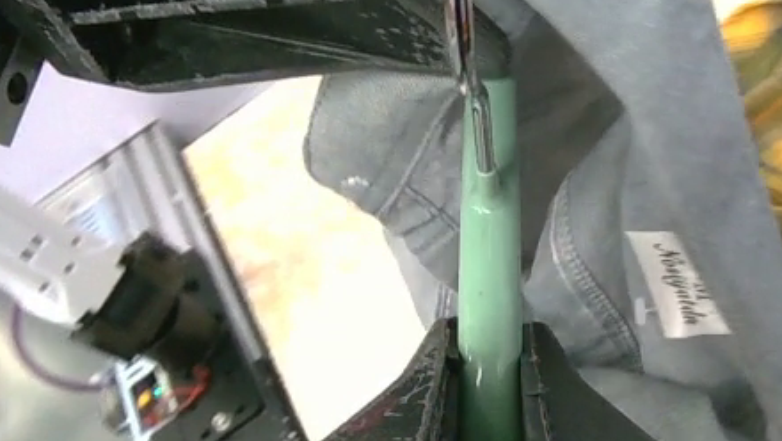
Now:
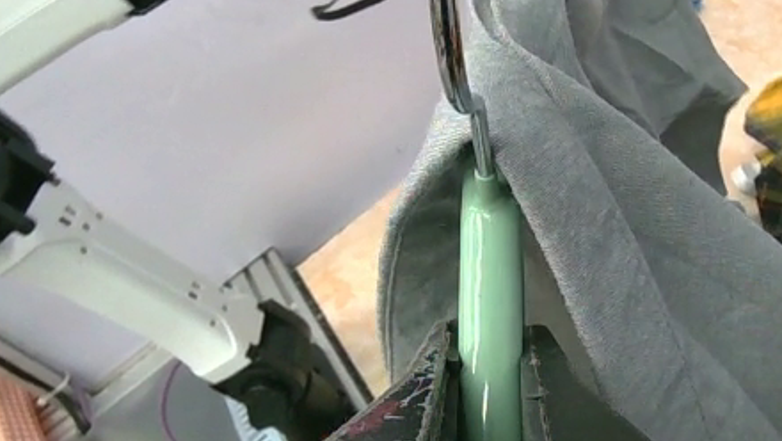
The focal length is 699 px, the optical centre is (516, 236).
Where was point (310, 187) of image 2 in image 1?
hidden
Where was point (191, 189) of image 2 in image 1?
hidden
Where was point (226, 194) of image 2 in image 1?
hidden
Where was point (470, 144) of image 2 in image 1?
moved
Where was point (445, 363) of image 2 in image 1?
on the gripper
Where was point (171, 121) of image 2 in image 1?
out of view
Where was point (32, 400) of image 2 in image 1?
out of view
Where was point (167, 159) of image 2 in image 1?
hidden
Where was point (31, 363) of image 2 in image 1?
out of view
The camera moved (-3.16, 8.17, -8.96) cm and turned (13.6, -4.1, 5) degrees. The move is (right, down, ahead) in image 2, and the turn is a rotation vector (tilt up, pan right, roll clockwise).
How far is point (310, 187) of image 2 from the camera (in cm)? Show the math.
Match in image 1: hidden, so can't triangulate
Depth ~ 91.2 cm
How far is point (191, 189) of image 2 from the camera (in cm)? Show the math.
Match in image 1: hidden, so can't triangulate
Depth ~ 82.8 cm
